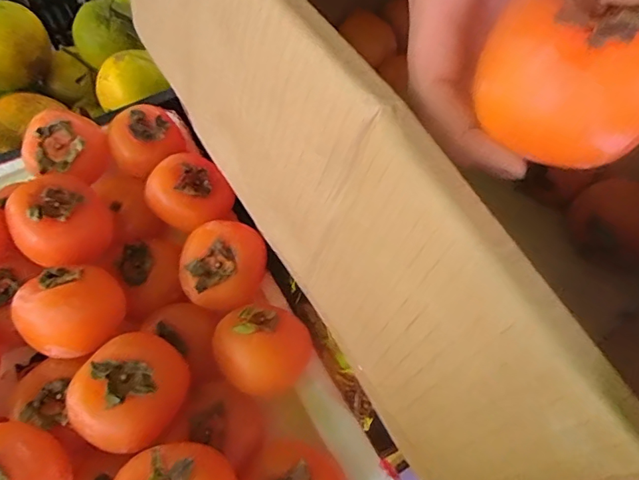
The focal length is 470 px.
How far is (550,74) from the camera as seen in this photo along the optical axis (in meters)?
0.150

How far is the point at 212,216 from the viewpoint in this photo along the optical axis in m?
0.396

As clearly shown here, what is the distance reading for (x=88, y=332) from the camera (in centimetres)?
32.2

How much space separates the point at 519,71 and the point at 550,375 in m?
0.098

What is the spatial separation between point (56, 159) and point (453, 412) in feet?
1.249

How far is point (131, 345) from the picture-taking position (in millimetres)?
304

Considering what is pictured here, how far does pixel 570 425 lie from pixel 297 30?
0.586ft

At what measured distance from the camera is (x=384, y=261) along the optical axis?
194 mm

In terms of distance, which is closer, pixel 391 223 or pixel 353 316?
pixel 391 223

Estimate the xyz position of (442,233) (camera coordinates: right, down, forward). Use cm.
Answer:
(4.2, -0.2, 16.1)

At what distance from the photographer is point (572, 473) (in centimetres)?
14.2

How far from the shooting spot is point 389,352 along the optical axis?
0.209 metres

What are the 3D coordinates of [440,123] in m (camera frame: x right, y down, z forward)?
(0.049, -0.047, 0.188)

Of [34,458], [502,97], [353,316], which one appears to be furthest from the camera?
[34,458]

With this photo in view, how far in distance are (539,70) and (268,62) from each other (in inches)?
4.80

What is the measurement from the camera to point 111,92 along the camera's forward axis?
1.818 feet

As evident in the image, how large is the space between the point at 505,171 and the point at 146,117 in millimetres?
346

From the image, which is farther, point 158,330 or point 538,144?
point 158,330

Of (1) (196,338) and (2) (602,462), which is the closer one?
(2) (602,462)

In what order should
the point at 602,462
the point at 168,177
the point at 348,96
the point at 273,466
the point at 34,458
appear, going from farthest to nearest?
the point at 168,177, the point at 273,466, the point at 34,458, the point at 348,96, the point at 602,462

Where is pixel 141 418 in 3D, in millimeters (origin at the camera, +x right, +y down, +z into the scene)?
(-108, 109, 284)

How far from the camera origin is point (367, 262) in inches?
8.08

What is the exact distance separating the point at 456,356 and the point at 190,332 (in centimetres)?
24.0
